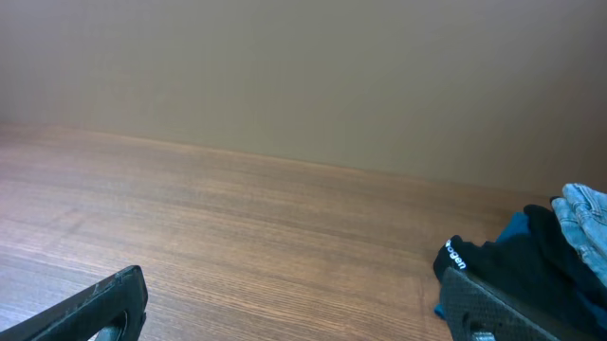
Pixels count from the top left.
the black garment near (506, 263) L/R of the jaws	right
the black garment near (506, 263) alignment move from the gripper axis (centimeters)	24.2 right; 18.0 down
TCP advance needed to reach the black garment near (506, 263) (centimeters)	21.1
